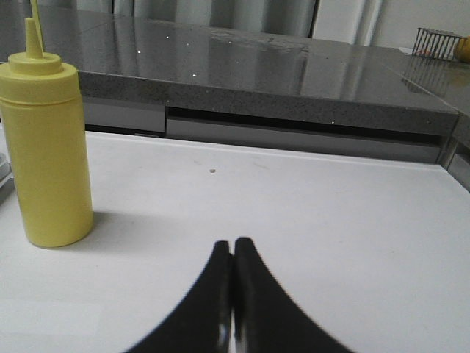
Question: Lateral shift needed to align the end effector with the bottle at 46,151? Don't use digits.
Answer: Left by one hundred fifty-three millimetres.

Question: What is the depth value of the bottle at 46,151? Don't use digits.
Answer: Two hundred ninety-one millimetres.

